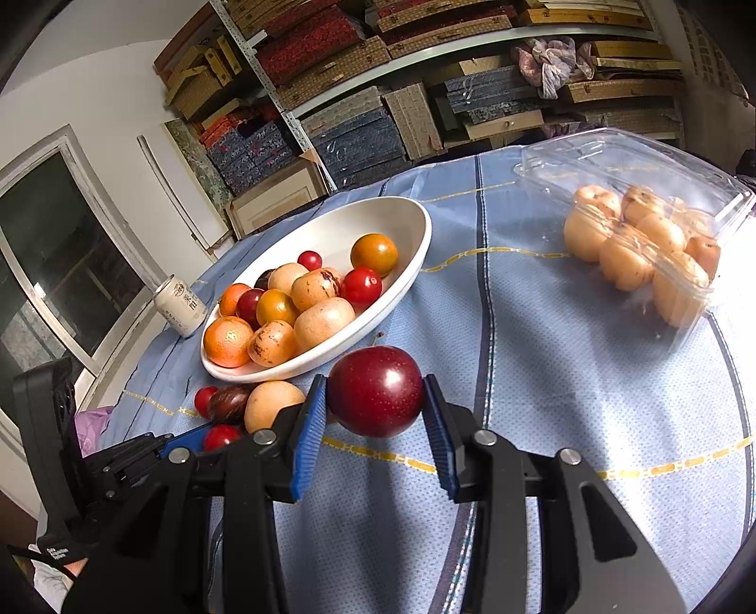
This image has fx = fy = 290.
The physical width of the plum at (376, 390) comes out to 4 centimeters.
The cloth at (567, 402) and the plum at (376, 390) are 10 centimeters apart.
